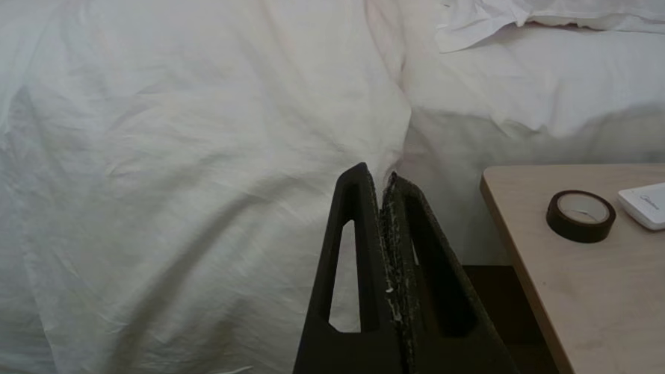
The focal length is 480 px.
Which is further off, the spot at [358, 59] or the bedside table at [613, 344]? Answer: The spot at [358, 59]
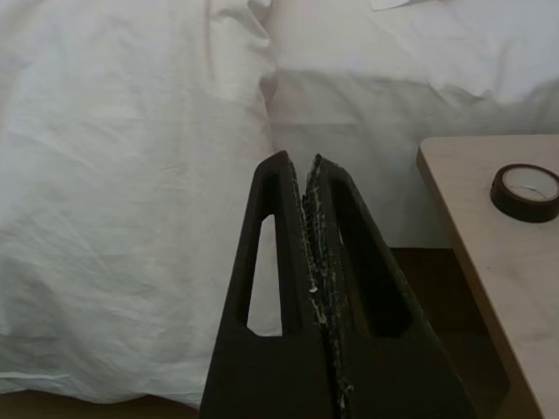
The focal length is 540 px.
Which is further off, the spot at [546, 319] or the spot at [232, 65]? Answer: The spot at [232, 65]
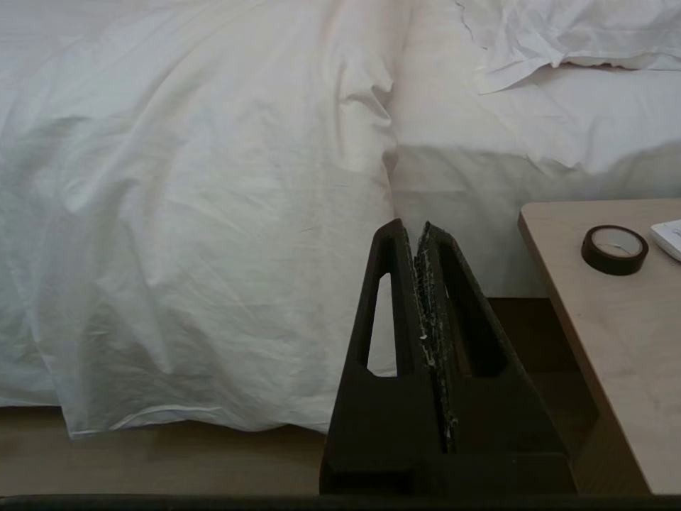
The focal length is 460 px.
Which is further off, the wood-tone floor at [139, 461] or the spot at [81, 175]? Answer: The wood-tone floor at [139, 461]
